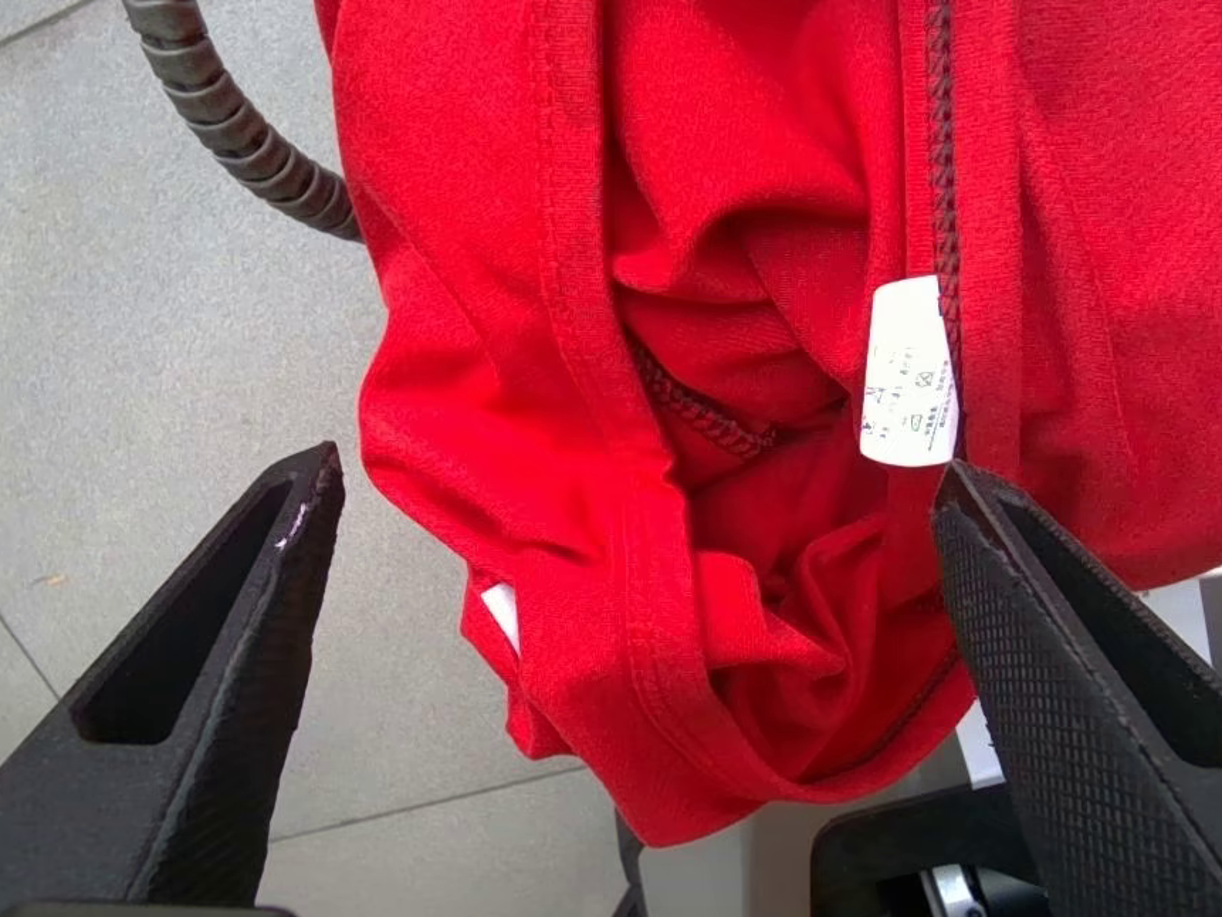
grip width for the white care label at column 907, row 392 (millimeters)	12
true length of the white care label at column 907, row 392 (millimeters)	29
